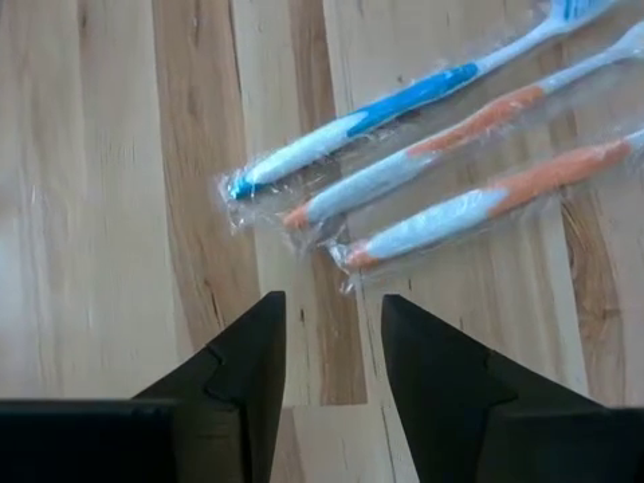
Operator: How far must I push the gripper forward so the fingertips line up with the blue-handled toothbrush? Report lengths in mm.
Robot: 103 mm
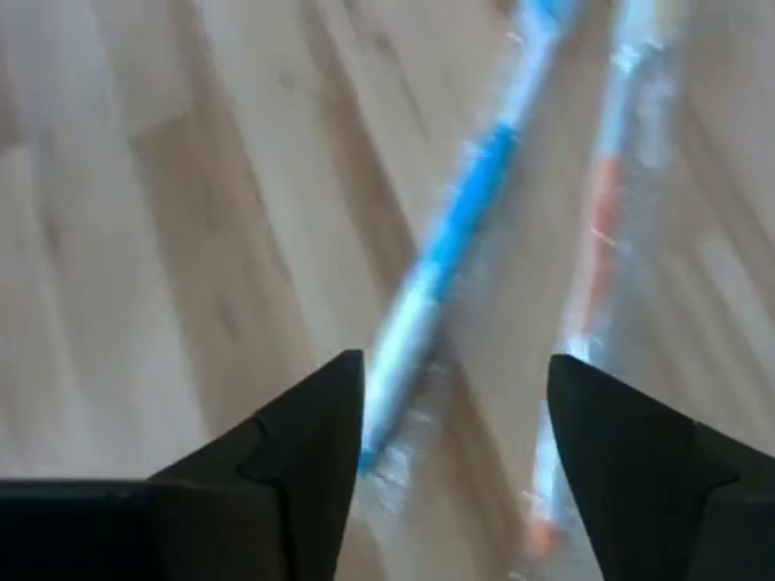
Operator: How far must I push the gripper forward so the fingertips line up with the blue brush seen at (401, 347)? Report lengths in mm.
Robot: 49 mm
